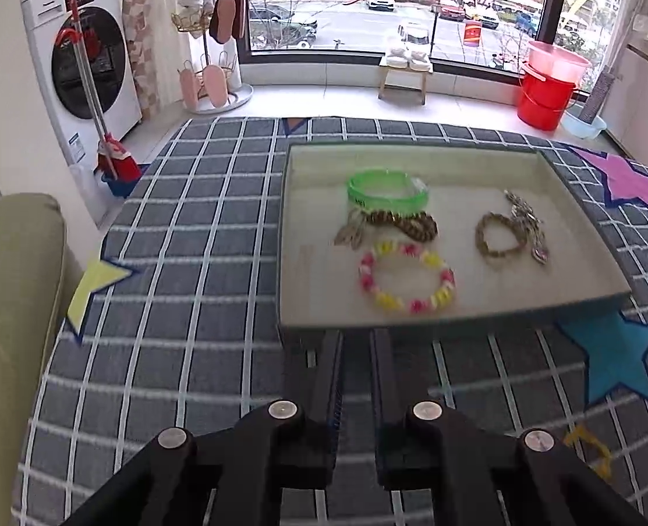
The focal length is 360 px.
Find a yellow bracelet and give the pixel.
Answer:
(590, 439)

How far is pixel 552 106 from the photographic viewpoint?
1.506 meters

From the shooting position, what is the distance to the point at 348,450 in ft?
0.715

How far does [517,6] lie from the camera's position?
1.418 m

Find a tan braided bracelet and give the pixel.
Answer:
[498,238]

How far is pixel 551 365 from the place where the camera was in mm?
248

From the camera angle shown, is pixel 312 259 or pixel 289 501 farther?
pixel 312 259

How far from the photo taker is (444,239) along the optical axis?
33.4 centimetres

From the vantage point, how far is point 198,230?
347mm

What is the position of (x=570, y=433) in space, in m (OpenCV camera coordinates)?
(0.187, 0.137, 0.208)

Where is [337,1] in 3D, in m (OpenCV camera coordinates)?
(0.038, -1.431, 1.592)

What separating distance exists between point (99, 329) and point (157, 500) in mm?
280

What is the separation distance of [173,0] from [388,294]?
6.162ft

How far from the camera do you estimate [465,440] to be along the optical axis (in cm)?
6.6

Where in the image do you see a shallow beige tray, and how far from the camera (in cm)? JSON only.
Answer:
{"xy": [583, 223], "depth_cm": 30.8}

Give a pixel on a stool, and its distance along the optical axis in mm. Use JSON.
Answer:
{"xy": [405, 75], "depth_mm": 1705}

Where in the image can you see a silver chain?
(530, 223)

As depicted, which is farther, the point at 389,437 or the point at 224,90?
the point at 224,90

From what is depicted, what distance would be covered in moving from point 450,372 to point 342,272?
4.89 inches

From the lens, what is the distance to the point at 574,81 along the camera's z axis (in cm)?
138.7

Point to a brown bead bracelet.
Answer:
[402, 223]

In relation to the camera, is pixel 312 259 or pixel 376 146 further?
pixel 376 146

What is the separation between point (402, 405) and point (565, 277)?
0.311 metres
